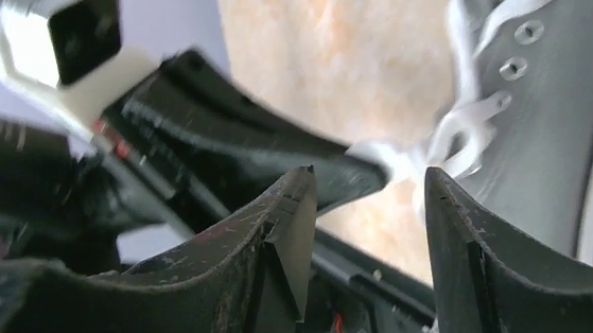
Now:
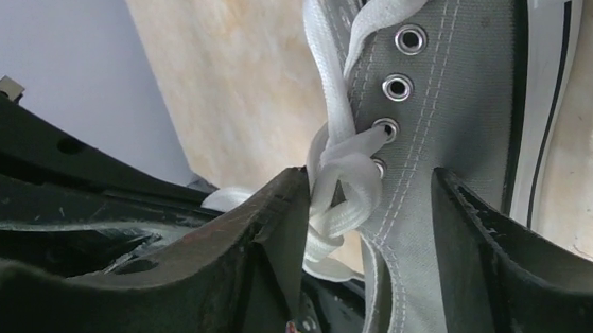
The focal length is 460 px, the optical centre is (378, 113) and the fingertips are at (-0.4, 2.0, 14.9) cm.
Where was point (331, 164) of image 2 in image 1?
[452, 121]
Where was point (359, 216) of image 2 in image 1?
[473, 167]
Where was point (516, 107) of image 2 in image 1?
out of view
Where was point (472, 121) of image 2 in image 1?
[570, 98]
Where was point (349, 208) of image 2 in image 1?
[464, 158]
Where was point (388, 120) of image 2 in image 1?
[504, 92]
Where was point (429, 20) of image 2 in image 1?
[545, 17]
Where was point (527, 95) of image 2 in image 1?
out of view
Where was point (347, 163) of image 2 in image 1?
[466, 123]
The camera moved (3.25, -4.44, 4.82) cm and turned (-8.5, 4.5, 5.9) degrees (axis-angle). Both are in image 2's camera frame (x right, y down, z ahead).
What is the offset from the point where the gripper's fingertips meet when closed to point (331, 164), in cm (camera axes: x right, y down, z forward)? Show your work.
Match in image 1: (452, 121)
Lens distortion: small
Corrected for the turn = (452, 121) rotated by (8.5, -4.5, -5.9) degrees = (413, 47)
Shift in y = 47 - 164 = -117 px
Pixels from centre = 47 - 113 = -66 px
Depth = (focal length * move down - pixels from centre * move ahead) / shift = (460 * (-4.44) - (-66) * 4.82) / (-117) = (-2042.4 - (-318.12)) / (-117) = -1724.28 / (-117) = 14.7 cm
Right of the camera = (x - centre x) * depth / focal length = (331 - 378) * 14.7 / 460 = -1.5 cm
Down from the camera = (y - centre y) * depth / focal length = (164 - 113) * 14.7 / 460 = 1.6 cm
From the fingertips = (right, down, depth) - fingertips = (-1.5, 1.6, 14.7) - (-0.4, 2.0, 14.9) = (-1.1, -0.4, -0.2) cm
Between the fingers? yes
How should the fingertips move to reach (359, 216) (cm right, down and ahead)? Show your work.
Match in image 1: (473, 167)
Lens distortion: small
Corrected for the turn = (473, 167) rotated by (8.5, -4.5, -5.9) degrees = (437, 90)
Shift in y = 90 - 216 = -126 px
Pixels from centre = 90 - 113 = -23 px
Depth = (focal length * move down - pixels from centre * move ahead) / shift = (460 * (-4.44) - (-23) * 4.82) / (-126) = (-2042.4 - (-110.86)) / (-126) = -1931.54 / (-126) = 15.3 cm
Right of the camera = (x - centre x) * depth / focal length = (359 - 378) * 15.3 / 460 = -0.6 cm
Down from the camera = (y - centre y) * depth / focal length = (216 - 113) * 15.3 / 460 = 3.4 cm
From the fingertips = (right, down, depth) - fingertips = (-0.6, 3.4, 15.3) - (-0.4, 2.0, 14.9) = (-0.2, 1.4, 0.4) cm
Between the fingers? maybe
